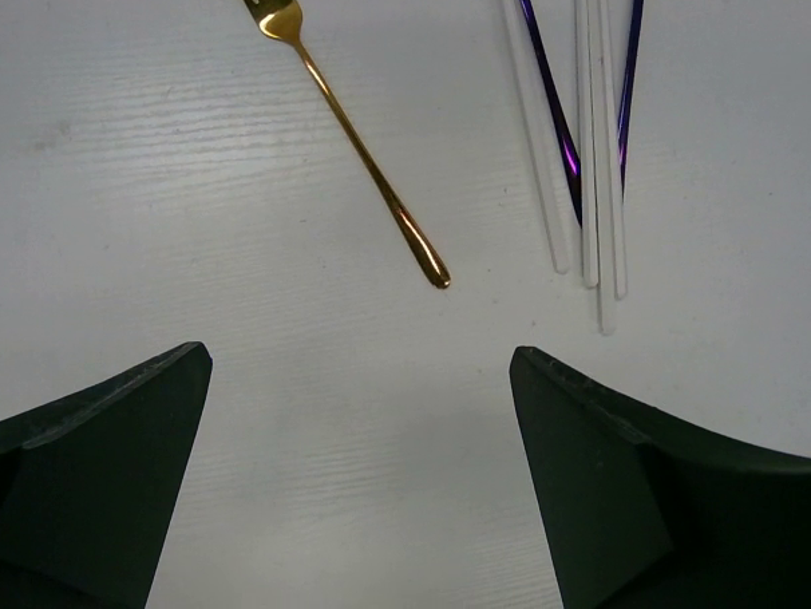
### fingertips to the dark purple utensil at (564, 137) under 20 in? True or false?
True.

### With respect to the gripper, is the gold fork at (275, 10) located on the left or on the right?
Left.

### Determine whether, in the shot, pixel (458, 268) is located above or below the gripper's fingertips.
Above.

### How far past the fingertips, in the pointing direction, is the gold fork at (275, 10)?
20.0 cm.

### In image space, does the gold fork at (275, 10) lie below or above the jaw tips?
Above.

